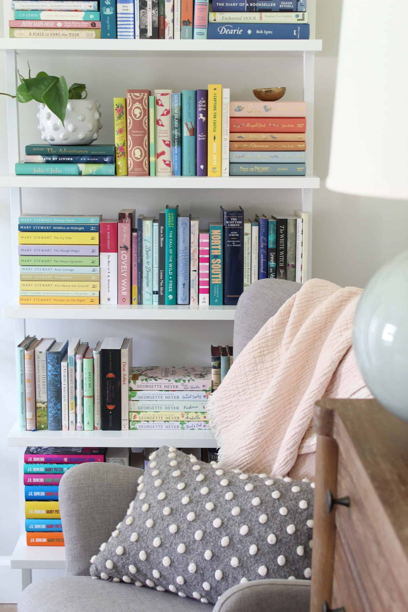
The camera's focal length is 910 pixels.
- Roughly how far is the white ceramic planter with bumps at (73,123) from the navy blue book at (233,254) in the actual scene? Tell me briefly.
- It's about 0.51 m.
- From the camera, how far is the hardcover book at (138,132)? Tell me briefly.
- The camera is 2.25 m from the hardcover book at (138,132).
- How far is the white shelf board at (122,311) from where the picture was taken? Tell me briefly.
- That's 2.28 m.
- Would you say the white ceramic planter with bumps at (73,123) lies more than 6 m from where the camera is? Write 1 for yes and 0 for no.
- 0
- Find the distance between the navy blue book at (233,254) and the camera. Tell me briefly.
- The navy blue book at (233,254) sits about 2.32 m away.
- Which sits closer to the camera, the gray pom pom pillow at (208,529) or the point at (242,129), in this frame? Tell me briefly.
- Going with the gray pom pom pillow at (208,529).
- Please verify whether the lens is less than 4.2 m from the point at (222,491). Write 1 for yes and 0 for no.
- 1
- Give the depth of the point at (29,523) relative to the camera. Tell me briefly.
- That's 2.41 m.
